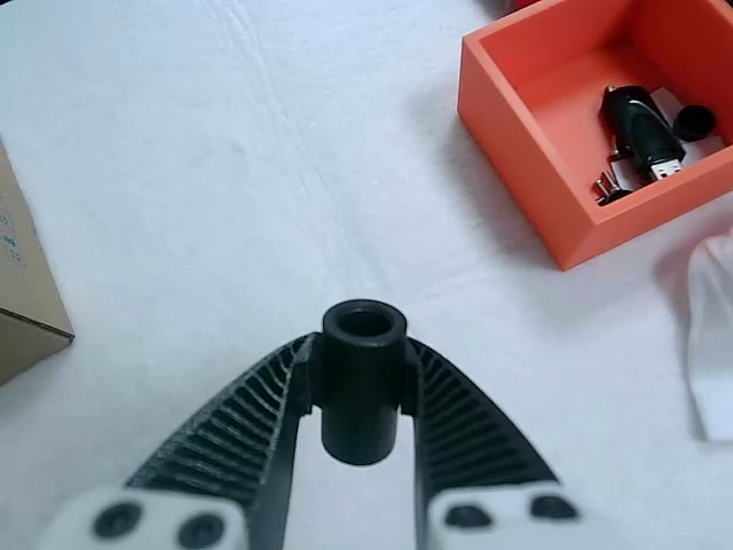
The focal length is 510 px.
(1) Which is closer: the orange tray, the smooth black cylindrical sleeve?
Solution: smooth black cylindrical sleeve
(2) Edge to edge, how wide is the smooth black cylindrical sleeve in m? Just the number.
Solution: 0.020
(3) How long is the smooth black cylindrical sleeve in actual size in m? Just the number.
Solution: 0.043
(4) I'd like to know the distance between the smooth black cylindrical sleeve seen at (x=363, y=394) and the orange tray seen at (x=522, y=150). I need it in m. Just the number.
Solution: 0.141
